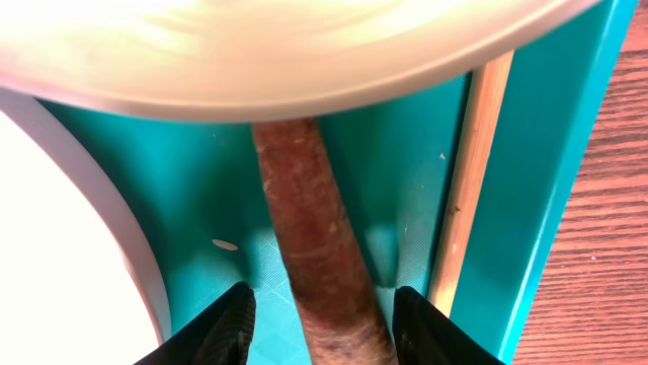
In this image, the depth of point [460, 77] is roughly 7.9cm.
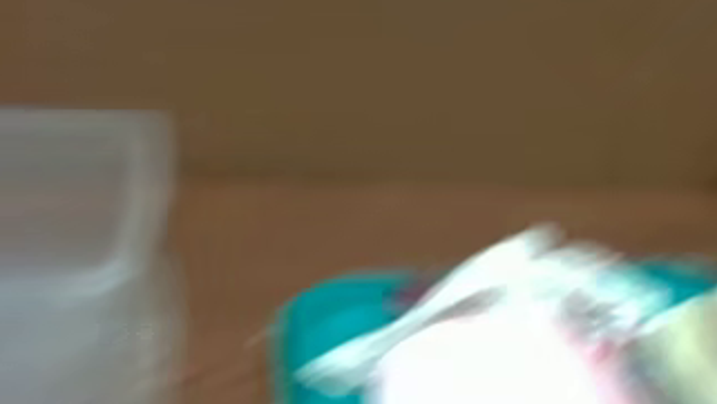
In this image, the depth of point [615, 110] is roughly 62.6cm.
